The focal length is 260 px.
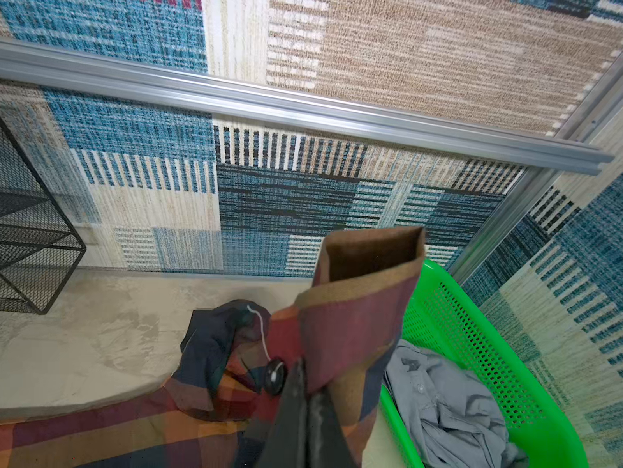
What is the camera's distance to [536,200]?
0.495 m

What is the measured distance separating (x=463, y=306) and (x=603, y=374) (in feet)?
0.627

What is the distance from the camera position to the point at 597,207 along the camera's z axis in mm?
407

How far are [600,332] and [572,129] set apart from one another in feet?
0.946

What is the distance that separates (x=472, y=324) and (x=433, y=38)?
0.459 m

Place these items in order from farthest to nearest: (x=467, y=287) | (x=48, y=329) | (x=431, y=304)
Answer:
1. (x=467, y=287)
2. (x=431, y=304)
3. (x=48, y=329)

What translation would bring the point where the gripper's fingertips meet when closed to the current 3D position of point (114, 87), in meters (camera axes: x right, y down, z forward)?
(-0.213, -0.200, 0.186)

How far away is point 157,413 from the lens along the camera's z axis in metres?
0.380

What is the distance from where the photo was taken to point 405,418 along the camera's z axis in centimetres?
36.9

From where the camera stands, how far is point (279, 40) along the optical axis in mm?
320

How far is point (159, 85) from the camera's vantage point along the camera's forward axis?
0.938 feet

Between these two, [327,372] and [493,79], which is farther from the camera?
[493,79]

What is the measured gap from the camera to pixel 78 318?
0.463 meters

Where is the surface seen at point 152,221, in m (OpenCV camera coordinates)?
(-0.303, -0.023, 0.492)

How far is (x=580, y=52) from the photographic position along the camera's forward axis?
1.179ft

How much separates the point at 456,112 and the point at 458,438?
0.440m

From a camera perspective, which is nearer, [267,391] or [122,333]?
[267,391]

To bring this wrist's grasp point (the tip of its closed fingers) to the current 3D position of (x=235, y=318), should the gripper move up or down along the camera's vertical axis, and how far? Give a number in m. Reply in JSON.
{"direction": "down", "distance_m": 0.092}

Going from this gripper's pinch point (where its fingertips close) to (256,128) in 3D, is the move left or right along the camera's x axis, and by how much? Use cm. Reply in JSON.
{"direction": "left", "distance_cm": 8.0}

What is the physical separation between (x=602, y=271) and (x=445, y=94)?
1.098 feet

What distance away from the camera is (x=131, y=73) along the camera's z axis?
0.277 meters

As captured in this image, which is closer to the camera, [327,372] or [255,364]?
[327,372]

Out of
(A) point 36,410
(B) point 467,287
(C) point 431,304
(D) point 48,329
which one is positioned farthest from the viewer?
(B) point 467,287

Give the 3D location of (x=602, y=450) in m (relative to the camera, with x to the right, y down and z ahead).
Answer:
(0.417, 0.289, 0.390)

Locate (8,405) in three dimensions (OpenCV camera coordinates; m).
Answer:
(-0.433, 0.230, 0.367)

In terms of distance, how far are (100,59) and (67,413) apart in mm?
445

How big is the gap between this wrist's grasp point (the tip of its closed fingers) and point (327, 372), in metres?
0.022
